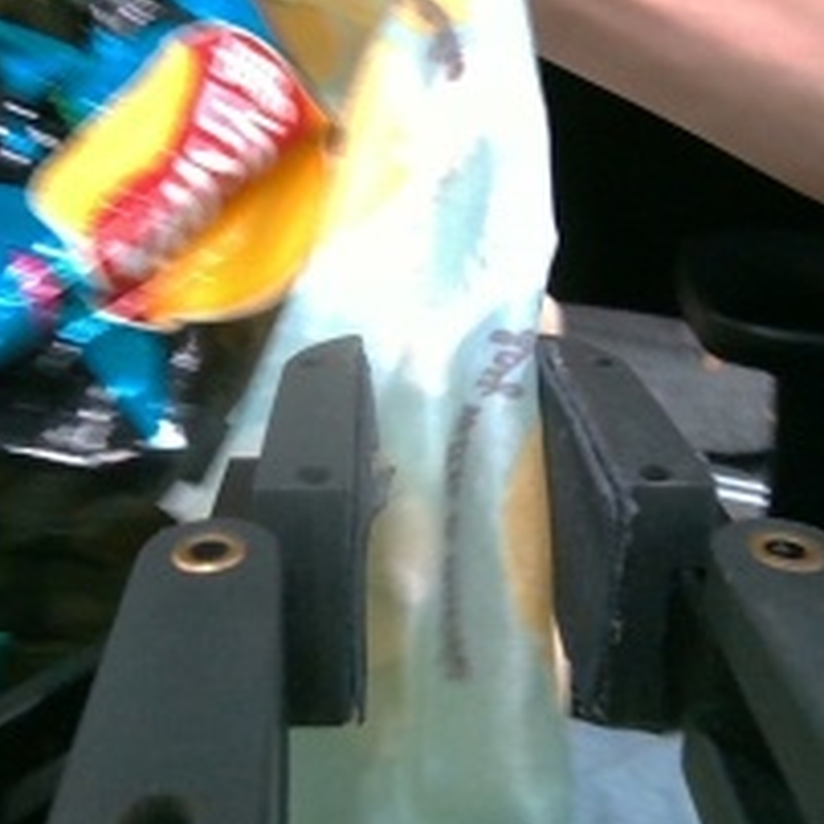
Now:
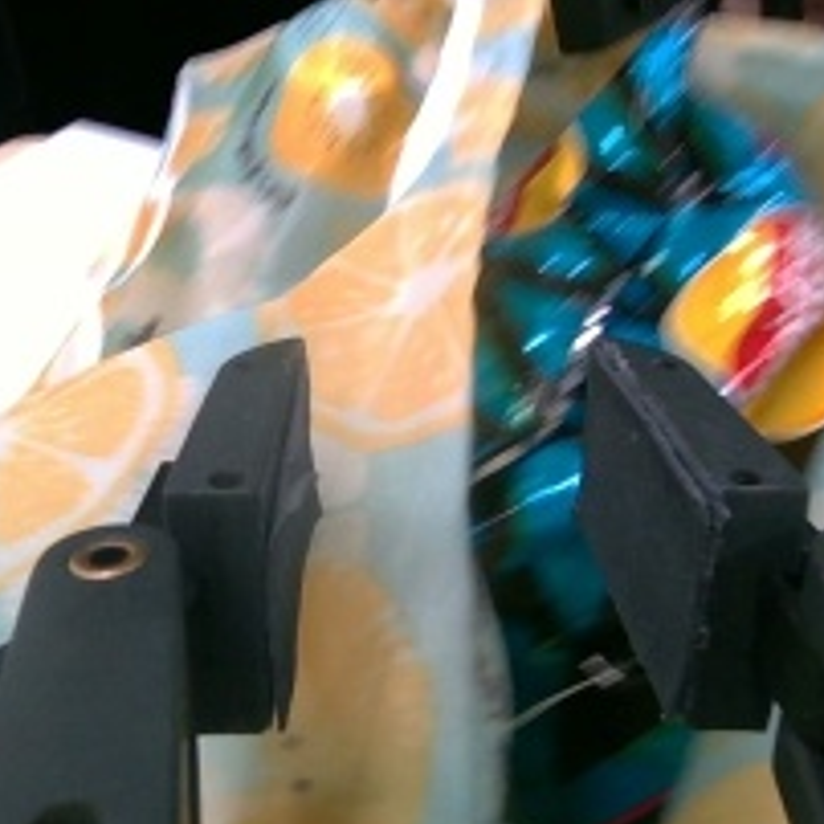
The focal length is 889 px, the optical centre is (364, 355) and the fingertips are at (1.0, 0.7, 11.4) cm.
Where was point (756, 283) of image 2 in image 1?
[161, 120]
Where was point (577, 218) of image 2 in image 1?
out of view
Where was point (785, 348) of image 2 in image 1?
[186, 202]
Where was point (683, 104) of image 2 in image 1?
out of view
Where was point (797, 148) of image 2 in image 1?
out of view
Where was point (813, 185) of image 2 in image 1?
out of view
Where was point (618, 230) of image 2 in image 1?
[16, 64]
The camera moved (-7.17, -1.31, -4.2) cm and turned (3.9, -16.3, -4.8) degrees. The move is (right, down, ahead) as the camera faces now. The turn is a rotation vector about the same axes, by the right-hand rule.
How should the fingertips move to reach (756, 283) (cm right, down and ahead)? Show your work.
In image 1: (161, 120)
Lens distortion: small
With the camera's turn undone = (161, 120) rotated by (-3.9, 16.3, 4.8) degrees = (435, 183)
Shift in x = 435 - 756 = -321 px
Pixels from centre = 435 - 364 = 71 px
Depth = (focal length × move right - pixels from centre × move ahead) / shift = (889 × (-7.17) - 71 × (-4.2)) / (-321) = (-6374.13 - (-298.2)) / (-321) = -6075.93 / (-321) = 18.9 cm
Right of the camera = (x - centre x) × depth / focal length = (756 - 364) × 18.9 / 889 = 8.3 cm
Down from the camera = (y - centre y) × depth / focal length = (283 - 355) × 18.9 / 889 = -1.5 cm
Offset = (right, down, depth) - fingertips = (8.3, -1.5, 18.9) - (1.0, 0.7, 11.4) = (7.3, -2.2, 7.5) cm
Between the fingers? no
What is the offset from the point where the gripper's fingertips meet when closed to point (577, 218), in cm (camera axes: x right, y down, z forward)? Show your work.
In image 1: out of view, so can't triangulate
Depth ≈ 22.1 cm
Right of the camera = (x - centre x) × depth / focal length = (577 - 364) × 22.1 / 889 = 5.3 cm
Down from the camera = (y - centre y) × depth / focal length = (218 - 355) × 22.1 / 889 = -3.4 cm
Offset = (right, down, depth) - fingertips = (5.3, -3.4, 22.1) - (1.0, 0.7, 11.4) = (4.3, -4.1, 10.7) cm
Between the fingers? no
